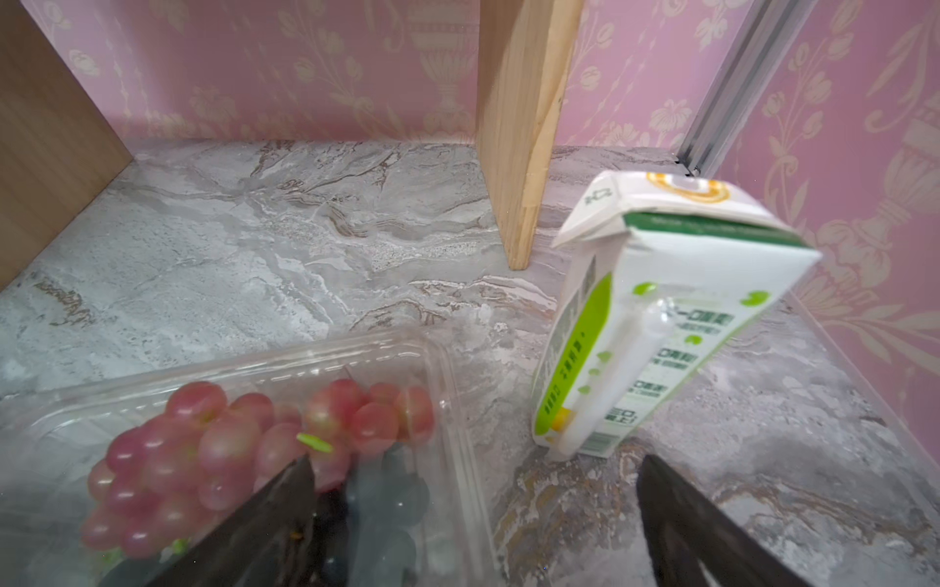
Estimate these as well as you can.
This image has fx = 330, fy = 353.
The along-axis distance from the fingertips to the small milk carton at (683, 261) works out to 1.1 cm.
The along-axis distance from the fingertips to the container at (452, 534) works out to 2.9 cm.
Relative to my fingers, the small milk carton at (683, 261) is on my right.
To center the container at (452, 534) on the tool axis, the gripper moves 0.9 cm left and 8.0 cm down.
